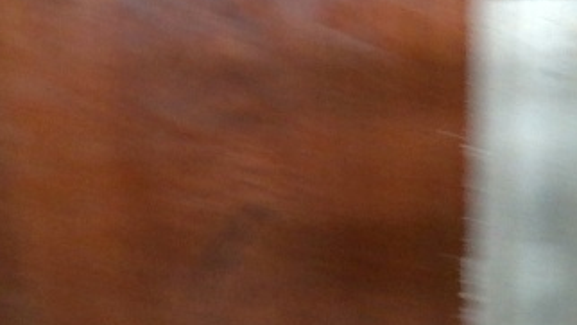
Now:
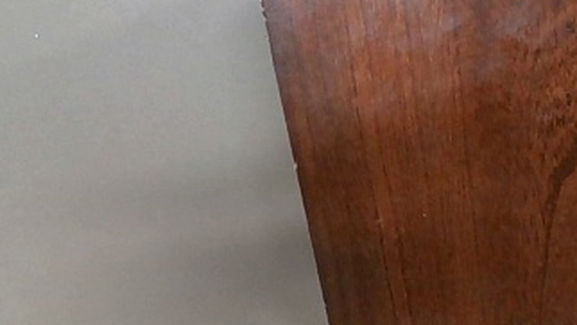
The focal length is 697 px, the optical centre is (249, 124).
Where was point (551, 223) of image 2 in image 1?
[196, 311]
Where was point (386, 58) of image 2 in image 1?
[40, 115]
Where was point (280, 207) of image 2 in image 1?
hidden
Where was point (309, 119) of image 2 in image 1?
out of view
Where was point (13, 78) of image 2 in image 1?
out of view
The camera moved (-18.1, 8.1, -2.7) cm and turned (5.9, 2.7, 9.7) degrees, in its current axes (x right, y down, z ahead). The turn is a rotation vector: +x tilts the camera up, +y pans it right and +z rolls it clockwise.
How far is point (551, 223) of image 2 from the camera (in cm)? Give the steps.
In image 1: (196, 311)
Lens distortion: small
Without the rotation = (196, 311) rotated by (-5.9, -2.7, -9.7) degrees = (200, 400)
Parallax in x = 200 − 551 = -351 px
Pixels from centre = 200 − 249 = -49 px
Depth = (focal length × move right − pixels from centre × move ahead) ÷ parallax = (697 × (-18.1) − (-49) × (-2.7)) ÷ (-351) = (-12615.7 − 132.3) ÷ (-351) = -12748 ÷ (-351) = 36.3 cm
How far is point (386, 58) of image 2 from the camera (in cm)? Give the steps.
In image 1: (40, 115)
Lens distortion: small
Without the rotation = (40, 115) rotated by (-5.9, -2.7, -9.7) degrees = (10, 226)
Parallax in x = 10 − 386 = -376 px
Pixels from centre = 10 − 249 = -239 px
Depth = (focal length × move right − pixels from centre × move ahead) ÷ parallax = (697 × (-18.1) − (-239) × (-2.7)) ÷ (-376) = (-12615.7 − 645.3) ÷ (-376) = -13261 ÷ (-376) = 35.3 cm
